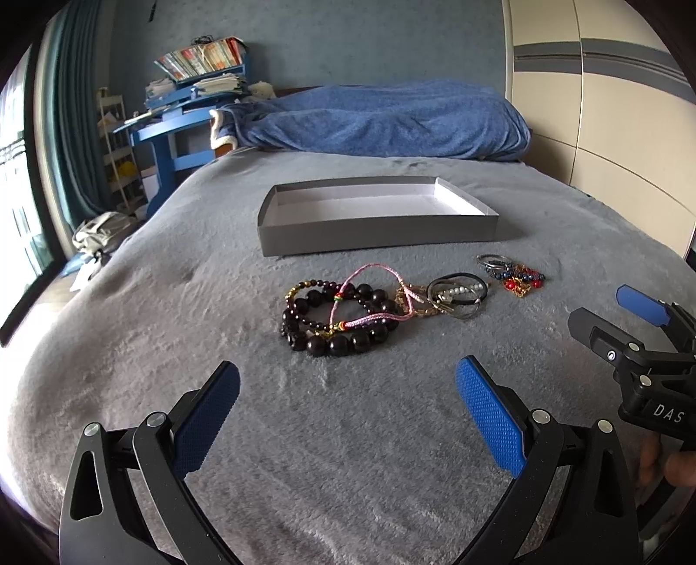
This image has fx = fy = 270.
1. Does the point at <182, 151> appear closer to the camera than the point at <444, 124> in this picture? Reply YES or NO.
NO.
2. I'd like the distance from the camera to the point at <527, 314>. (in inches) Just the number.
7.9
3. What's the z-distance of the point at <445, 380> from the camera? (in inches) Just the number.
6.1
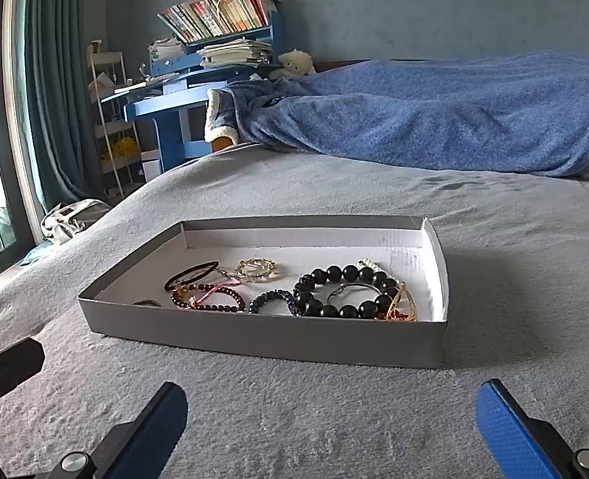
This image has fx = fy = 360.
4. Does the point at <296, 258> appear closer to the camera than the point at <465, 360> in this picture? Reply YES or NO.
NO.
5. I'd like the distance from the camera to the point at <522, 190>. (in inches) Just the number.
23.6
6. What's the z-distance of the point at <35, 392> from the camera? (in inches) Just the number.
8.3
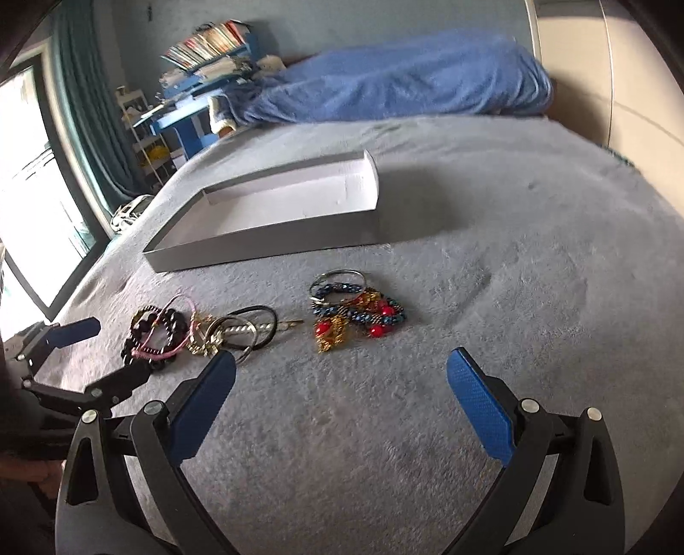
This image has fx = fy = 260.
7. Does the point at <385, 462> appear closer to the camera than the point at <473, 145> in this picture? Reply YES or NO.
YES.
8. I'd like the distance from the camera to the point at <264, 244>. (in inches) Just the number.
9.8
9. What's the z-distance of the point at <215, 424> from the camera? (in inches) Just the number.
5.5
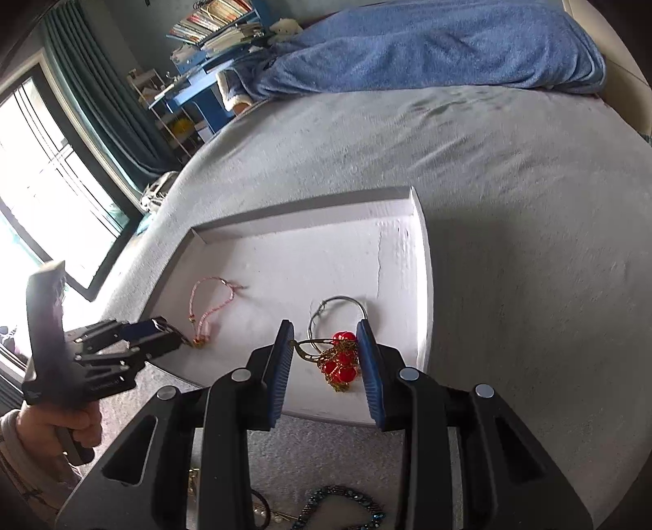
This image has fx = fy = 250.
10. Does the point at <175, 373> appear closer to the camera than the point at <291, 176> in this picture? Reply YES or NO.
YES.
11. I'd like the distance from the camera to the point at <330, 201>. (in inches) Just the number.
9.5
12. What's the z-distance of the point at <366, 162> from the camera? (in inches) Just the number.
12.9
